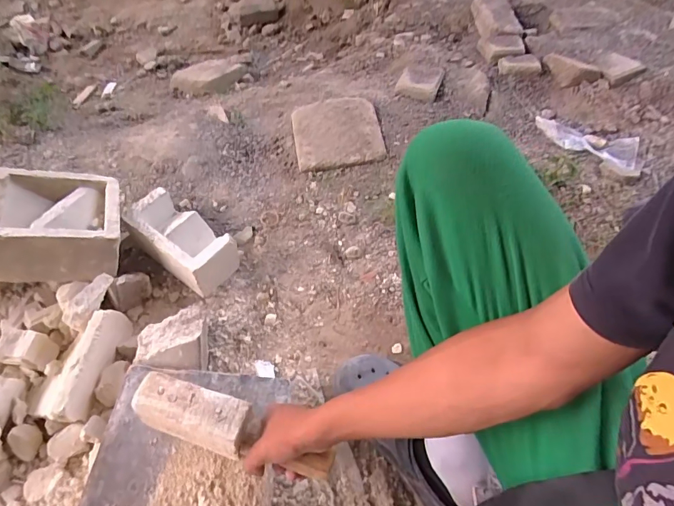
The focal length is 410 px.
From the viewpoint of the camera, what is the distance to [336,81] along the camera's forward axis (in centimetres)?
115.6

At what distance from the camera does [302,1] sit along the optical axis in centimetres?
160.4

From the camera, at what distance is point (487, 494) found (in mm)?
503

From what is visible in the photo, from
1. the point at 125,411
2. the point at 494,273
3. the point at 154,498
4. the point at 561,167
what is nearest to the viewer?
the point at 494,273

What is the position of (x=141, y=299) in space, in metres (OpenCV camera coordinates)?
(-0.358, 0.084, 0.746)

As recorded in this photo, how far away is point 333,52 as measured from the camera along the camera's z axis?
4.932 ft

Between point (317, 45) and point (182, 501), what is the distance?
1472mm

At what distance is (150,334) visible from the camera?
2.137 feet

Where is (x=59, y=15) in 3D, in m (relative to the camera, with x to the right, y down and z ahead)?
(-1.102, -0.943, 1.566)

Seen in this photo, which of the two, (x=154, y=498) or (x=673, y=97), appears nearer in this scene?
(x=154, y=498)

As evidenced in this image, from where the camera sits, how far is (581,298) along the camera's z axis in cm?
30.3

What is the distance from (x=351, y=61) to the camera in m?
1.26

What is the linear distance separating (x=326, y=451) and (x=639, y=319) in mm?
370

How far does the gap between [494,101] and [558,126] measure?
167 mm

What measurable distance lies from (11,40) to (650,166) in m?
2.03

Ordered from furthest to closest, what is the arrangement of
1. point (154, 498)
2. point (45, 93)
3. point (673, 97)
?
point (45, 93)
point (673, 97)
point (154, 498)

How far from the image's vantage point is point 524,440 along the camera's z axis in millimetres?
404

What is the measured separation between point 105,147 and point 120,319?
499mm

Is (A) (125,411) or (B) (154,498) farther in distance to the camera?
(A) (125,411)

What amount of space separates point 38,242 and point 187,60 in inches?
44.58

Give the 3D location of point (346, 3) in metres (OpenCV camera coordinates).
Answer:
(0.033, -0.941, 1.526)

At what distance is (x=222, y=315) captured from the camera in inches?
29.92

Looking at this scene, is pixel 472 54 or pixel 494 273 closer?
pixel 494 273
